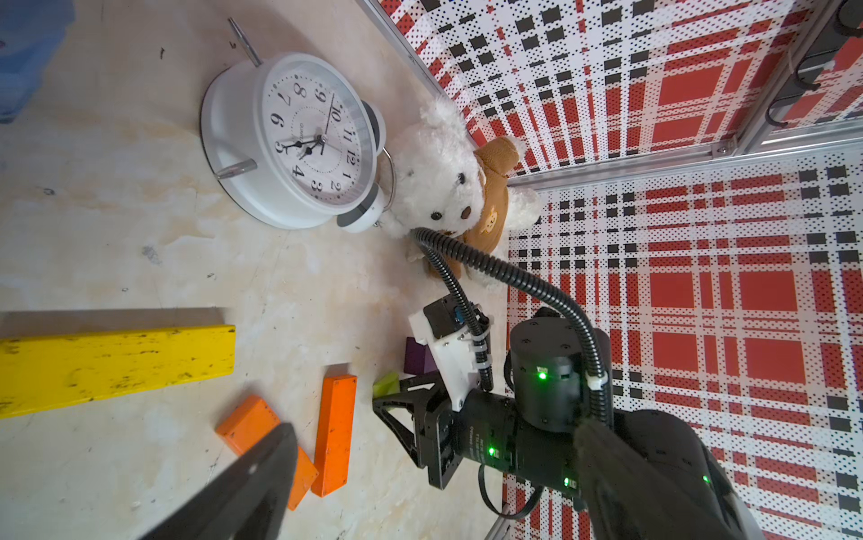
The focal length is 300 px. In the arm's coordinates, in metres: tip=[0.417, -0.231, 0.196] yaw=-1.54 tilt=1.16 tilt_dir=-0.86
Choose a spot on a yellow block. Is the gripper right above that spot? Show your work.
Yellow block: pixel (136, 355)
Going straight down, the gripper lands at: (187, 383)
Error right in the picture ≈ -0.023 m
Error up in the picture ≈ 0.017 m
Picture right, in the arm's axes = (cos(yaw), sin(yaw)) = (cos(-1.54), sin(-1.54)) = (0.031, -1.000)
Picture up, in the arm's axes = (-sin(yaw), cos(yaw)) = (1.000, 0.031)
Move = error right × picture right + error up × picture up = -0.023 × (0.031, -1.000) + 0.017 × (1.000, 0.031) = (0.016, 0.024) m
New position = tip + move = (0.417, -0.231) + (0.016, 0.024) = (0.433, -0.207) m
Length of the move = √(0.016² + 0.024²) = 0.029 m
Lined up (within 0.02 m)? 0.029 ≥ 0.02, so no
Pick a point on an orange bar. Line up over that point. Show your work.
Orange bar: pixel (340, 387)
Going straight down, the gripper lands at: (187, 383)
Error right in the picture ≈ 0.118 m
Error up in the picture ≈ -0.025 m
Picture right, in the arm's axes = (cos(yaw), sin(yaw)) = (cos(-1.54), sin(-1.54)) = (0.031, -1.000)
Picture up, in the arm's axes = (-sin(yaw), cos(yaw)) = (1.000, 0.031)
Move = error right × picture right + error up × picture up = 0.118 × (0.031, -1.000) + (-0.025) × (1.000, 0.031) = (-0.021, -0.119) m
New position = tip + move = (0.417, -0.231) + (-0.021, -0.119) = (0.396, -0.350) m
Length of the move = √((-0.021)² + (-0.119)²) = 0.121 m
Already lined up (within 0.02 m)? 0.121 ≥ 0.02, so no
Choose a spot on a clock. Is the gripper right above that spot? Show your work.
Clock: pixel (292, 137)
Going straight down, the gripper lands at: (187, 383)
Error right in the picture ≈ 0.030 m
Error up in the picture ≈ 0.145 m
Picture right, in the arm's axes = (cos(yaw), sin(yaw)) = (cos(-1.54), sin(-1.54)) = (0.031, -1.000)
Picture up, in the arm's axes = (-sin(yaw), cos(yaw)) = (1.000, 0.031)
Move = error right × picture right + error up × picture up = 0.030 × (0.031, -1.000) + 0.145 × (1.000, 0.031) = (0.146, -0.026) m
New position = tip + move = (0.417, -0.231) + (0.146, -0.026) = (0.563, -0.257) m
Length of the move = √(0.146² + (-0.026)²) = 0.148 m
Lined up (within 0.02 m)? 0.148 ≥ 0.02, so no
